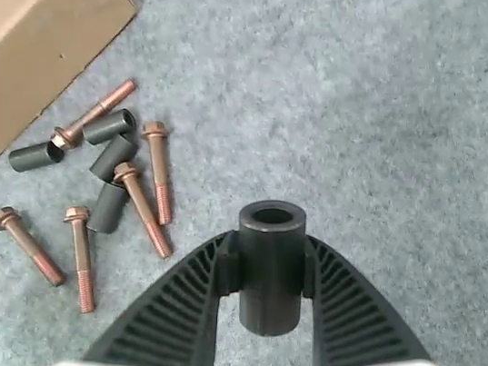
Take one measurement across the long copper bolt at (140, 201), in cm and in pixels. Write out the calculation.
Real span: about 7.4 cm
Endpoints: (118, 164), (171, 252)
Span in pixels = sqrt((171 - 118)^2 + (252 - 164)^2) = 103 px
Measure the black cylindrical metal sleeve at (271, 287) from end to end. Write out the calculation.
Real span: about 4.2 cm
Endpoints: (271, 201), (271, 335)
Span in pixels = 335 - 201 = 134 px
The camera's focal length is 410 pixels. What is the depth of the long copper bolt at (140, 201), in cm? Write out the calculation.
Depth = focal length * real span / span in pixels = 410 * 7.4 / 103 = 29.5 cm
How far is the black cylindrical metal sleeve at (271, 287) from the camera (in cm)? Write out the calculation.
Depth = focal length * real span / span in pixels = 410 * 4.2 / 134 = 12.9 cm
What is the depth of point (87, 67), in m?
0.339
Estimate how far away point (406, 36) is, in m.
0.289
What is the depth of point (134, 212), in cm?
30.1
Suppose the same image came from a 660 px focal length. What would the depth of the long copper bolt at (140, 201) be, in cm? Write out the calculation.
Depth = focal length * real span / span in pixels = 660 * 7.4 / 103 = 47.4 cm
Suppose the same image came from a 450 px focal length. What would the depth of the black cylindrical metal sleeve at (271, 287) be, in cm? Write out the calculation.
Depth = focal length * real span / span in pixels = 450 * 4.2 / 134 = 14.1 cm
